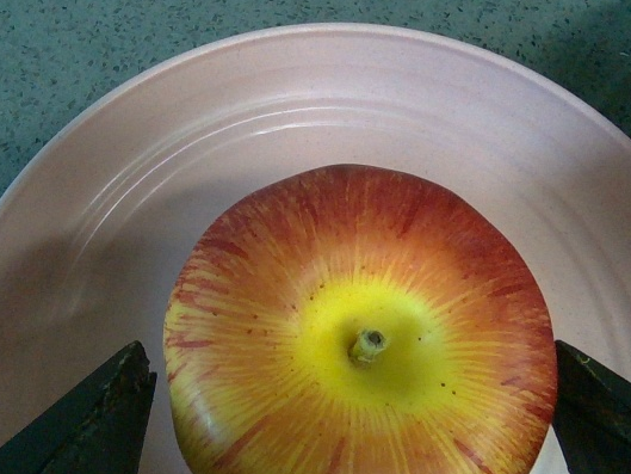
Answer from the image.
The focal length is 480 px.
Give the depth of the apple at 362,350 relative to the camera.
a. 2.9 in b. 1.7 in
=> a
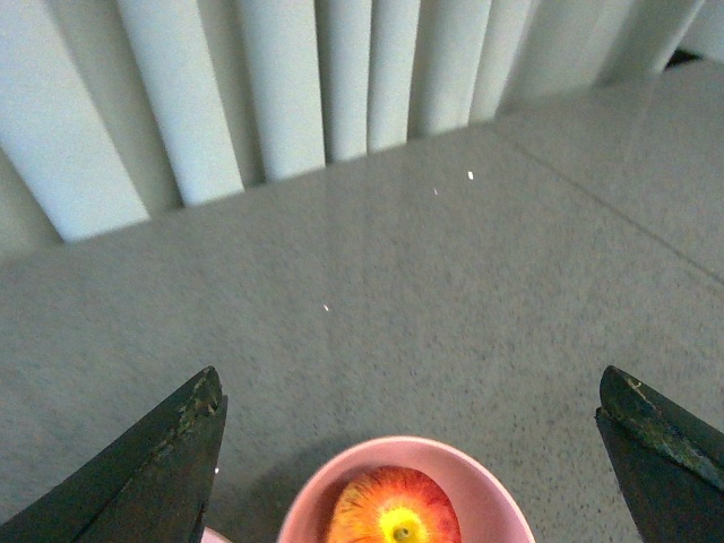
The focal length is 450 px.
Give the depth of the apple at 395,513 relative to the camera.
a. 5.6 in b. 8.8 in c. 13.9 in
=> b
